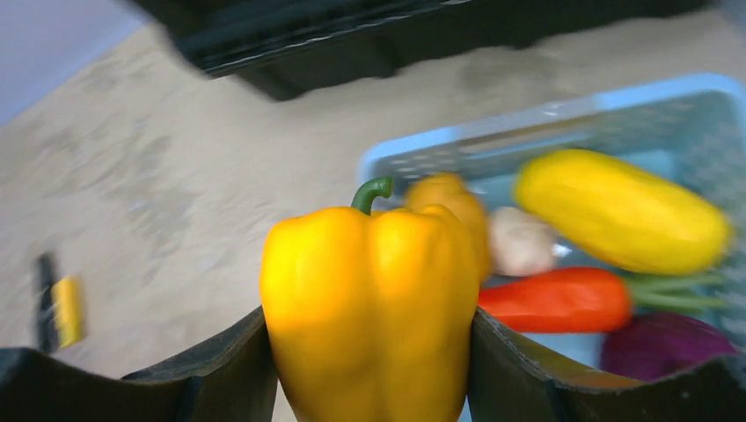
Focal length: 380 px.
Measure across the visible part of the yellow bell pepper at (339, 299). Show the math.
Physical span ≈ 6.3 cm
Edge pixels: (261, 299), (477, 299)
Span in the image = 477 - 261 = 216 px
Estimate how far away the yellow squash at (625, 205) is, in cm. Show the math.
Physical span ≈ 5.7 cm
Edge pixels: (602, 259), (641, 170)
Span in the image = √((641 - 602)² + (259 - 170)²) = 97 px
Distance from the camera = focal length · physical span / span in the image = 380 · 5.7 / 97 = 22.3 cm
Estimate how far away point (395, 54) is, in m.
0.318
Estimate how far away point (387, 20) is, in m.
0.240
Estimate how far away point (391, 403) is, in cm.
10.6
